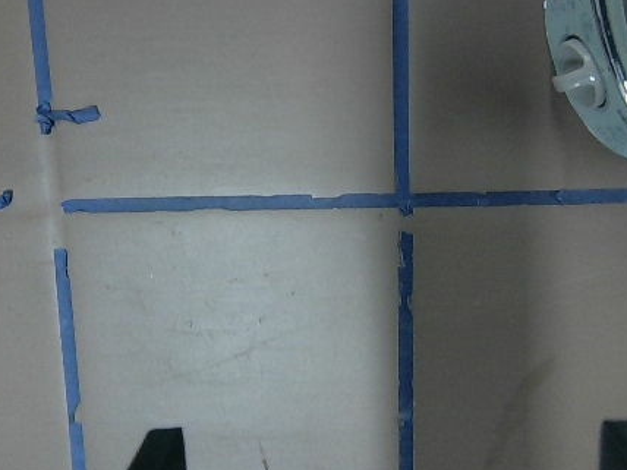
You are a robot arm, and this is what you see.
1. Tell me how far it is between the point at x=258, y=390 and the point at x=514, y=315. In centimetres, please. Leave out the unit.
18.9
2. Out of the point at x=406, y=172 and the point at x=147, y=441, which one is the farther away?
point at x=406, y=172
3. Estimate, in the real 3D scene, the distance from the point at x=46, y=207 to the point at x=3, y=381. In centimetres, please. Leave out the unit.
13.5
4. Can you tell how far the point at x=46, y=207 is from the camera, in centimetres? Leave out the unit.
47.6
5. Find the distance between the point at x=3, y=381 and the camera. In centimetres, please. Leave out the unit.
50.7
